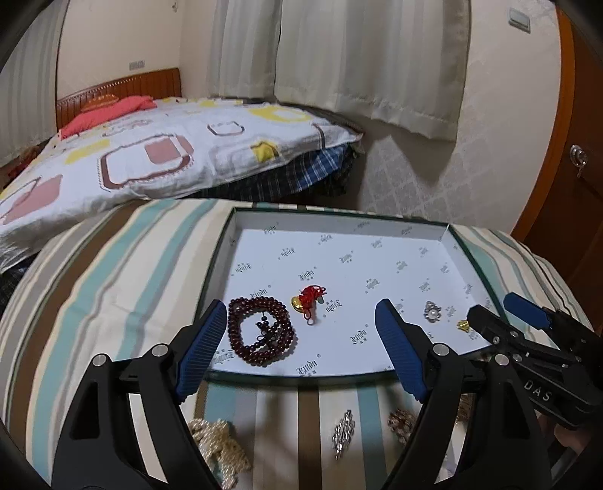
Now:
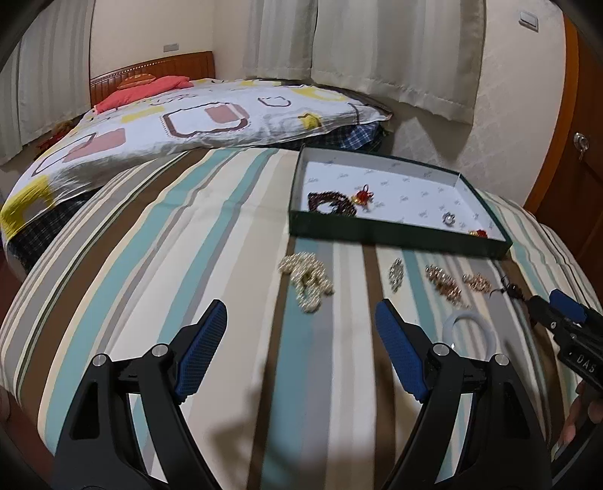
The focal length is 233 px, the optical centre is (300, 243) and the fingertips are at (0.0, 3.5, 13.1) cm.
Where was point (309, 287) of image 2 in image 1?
[221, 464]
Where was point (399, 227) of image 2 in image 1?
[353, 377]
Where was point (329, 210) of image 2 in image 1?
[253, 339]
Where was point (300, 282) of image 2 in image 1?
[210, 458]
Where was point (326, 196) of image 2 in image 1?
[253, 305]
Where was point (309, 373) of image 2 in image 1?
out of view
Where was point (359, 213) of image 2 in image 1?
[299, 335]
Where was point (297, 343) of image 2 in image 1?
out of view
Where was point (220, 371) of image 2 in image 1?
out of view
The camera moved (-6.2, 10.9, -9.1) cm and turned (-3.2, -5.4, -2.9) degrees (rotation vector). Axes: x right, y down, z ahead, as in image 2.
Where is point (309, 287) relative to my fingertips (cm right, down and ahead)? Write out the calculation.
Same point in image 1: (221, 464)
Lens distortion: too large to triangulate
Depth ≈ 20.4 cm
Right of the camera = (x − centre x) × depth ÷ focal length = (309 − 300) × 20.4 ÷ 233 = 0.8 cm
Down from the camera = (y − centre y) × depth ÷ focal length = (287 − 243) × 20.4 ÷ 233 = 3.9 cm
From the fingertips = (right, down, depth) − fingertips = (0.8, 3.9, 20.4) − (0.0, 3.5, 13.1) = (0.8, 0.4, 7.3) cm
Between the fingers? no
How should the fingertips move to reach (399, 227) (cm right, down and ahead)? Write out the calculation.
Same point in image 1: (353, 377)
Lens distortion: too large to triangulate
Depth ≈ 23.9 cm
Right of the camera ≈ 10.9 cm
Down from the camera ≈ -1.7 cm
From the fingertips = (right, down, depth) − fingertips = (10.9, -1.7, 23.9) − (0.0, 3.5, 13.1) = (10.9, -5.2, 10.8) cm
Between the fingers? no
